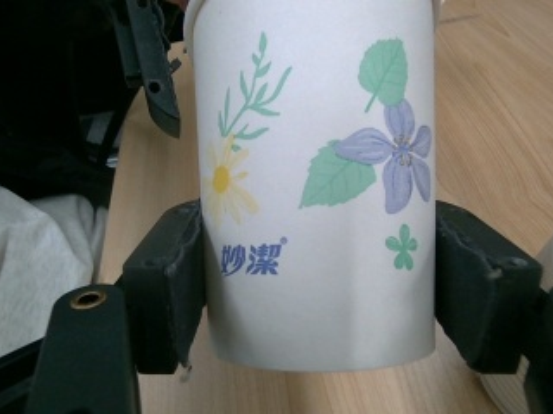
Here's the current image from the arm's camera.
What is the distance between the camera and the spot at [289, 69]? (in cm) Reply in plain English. Seen from the camera, the spot at [289, 69] lies at a depth of 7.0 centimeters.
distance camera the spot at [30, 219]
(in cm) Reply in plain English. Looking through the camera, the spot at [30, 219] is about 26.4 centimeters away.
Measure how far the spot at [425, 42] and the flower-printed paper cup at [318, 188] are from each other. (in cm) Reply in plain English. As the crow flies, the spot at [425, 42] to the flower-printed paper cup at [318, 188] is 4.0 centimeters.
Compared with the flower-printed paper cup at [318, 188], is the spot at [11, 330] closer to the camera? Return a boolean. False
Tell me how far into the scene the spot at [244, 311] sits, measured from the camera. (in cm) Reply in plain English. Looking through the camera, the spot at [244, 311] is about 7.7 centimeters away.
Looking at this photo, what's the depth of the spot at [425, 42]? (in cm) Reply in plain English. The spot at [425, 42] lies at roughly 7.8 centimeters from the camera.
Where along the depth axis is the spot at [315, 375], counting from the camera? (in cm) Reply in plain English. The estimated depth of the spot at [315, 375] from the camera is 20.6 centimeters.
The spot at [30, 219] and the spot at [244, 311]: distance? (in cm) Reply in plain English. distance from the spot at [30, 219] to the spot at [244, 311] is roughly 25.0 centimeters
